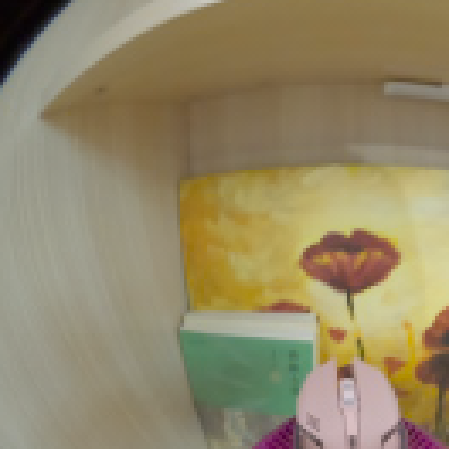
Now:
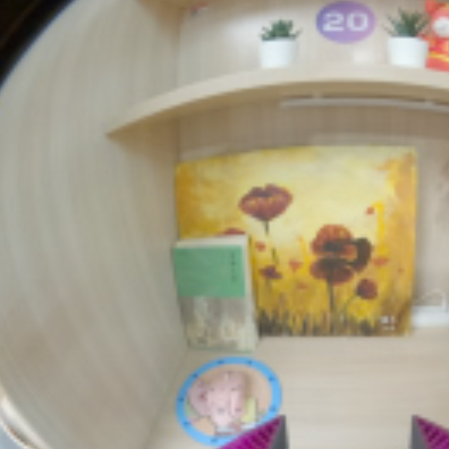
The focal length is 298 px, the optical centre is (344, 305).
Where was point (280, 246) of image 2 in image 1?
[372, 335]
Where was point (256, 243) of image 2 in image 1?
[331, 328]
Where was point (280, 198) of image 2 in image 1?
[378, 257]
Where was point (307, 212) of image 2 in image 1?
[424, 283]
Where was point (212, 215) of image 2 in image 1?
[249, 276]
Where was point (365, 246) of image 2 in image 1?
out of view
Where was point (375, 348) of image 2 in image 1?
out of view
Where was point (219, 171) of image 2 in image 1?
[263, 198]
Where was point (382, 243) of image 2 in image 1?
out of view
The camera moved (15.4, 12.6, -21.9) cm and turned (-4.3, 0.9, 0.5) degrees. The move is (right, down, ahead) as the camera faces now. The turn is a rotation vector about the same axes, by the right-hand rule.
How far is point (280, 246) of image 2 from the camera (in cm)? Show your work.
Same point in image 1: (372, 335)
Lens distortion: small
Without the rotation = (372, 335) rotated by (4.3, -0.9, -0.5) degrees = (367, 312)
Shift in x = 367 - 280 = 87 px
Pixels from centre = 367 - 344 = 23 px
Depth = (focal length * move right - pixels from centre * move ahead) / shift = (298 * 15.4 - 23 * (-21.9)) / 87 = (4589.2 - (-503.7)) / 87 = 5092.9 / 87 = 58.5 cm
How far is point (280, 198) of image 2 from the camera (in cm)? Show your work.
Same point in image 1: (378, 257)
Lens distortion: too large to triangulate
Depth by eye ≈ 53.8 cm
